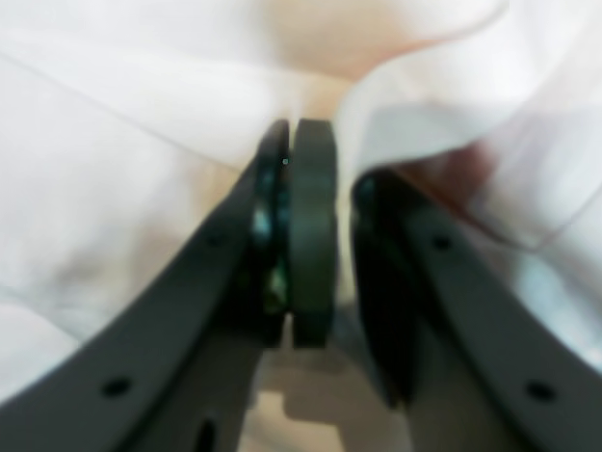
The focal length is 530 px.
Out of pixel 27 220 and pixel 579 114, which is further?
pixel 27 220

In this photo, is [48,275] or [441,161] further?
[48,275]

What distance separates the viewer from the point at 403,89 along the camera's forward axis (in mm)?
116

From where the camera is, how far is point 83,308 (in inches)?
7.08

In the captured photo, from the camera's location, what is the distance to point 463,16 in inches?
4.54

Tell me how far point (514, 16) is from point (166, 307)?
0.310 feet

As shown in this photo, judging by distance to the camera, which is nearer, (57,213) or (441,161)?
(441,161)

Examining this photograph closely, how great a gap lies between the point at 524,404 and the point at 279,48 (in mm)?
106

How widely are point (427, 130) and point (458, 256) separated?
0.042 meters

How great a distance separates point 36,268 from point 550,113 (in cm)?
16.2

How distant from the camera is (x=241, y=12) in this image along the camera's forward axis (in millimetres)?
134

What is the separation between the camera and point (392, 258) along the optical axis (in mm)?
90

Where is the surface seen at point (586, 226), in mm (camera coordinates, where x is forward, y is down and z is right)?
(120, 0, 67)

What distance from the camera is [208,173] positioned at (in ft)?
0.501

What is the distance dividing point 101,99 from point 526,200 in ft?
0.400

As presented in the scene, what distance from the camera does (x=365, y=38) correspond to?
0.126 m

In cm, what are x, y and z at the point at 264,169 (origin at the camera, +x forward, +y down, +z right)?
(10.2, -1.1, -0.7)

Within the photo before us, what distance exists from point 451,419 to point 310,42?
0.315 feet

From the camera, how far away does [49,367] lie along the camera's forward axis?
20.6cm

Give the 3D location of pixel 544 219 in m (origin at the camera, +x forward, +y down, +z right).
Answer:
(0.122, -0.002, 0.058)

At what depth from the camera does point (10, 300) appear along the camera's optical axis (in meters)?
0.191
